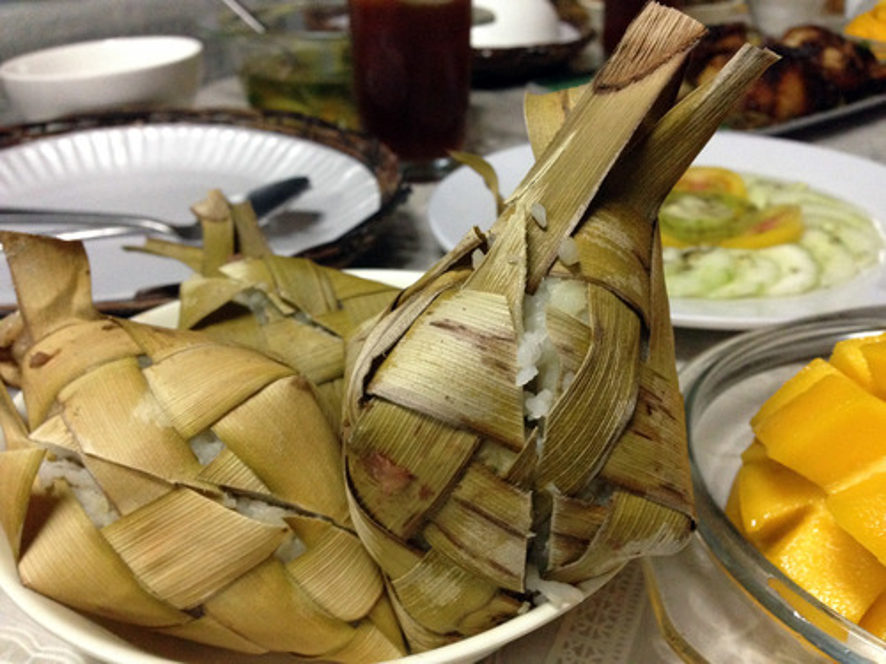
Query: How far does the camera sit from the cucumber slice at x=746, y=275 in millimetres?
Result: 659 mm
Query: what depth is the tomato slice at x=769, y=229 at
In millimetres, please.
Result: 719 mm
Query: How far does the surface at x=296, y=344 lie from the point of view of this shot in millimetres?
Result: 472 mm
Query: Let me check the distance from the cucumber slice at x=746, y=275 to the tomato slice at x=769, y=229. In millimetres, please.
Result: 72 mm
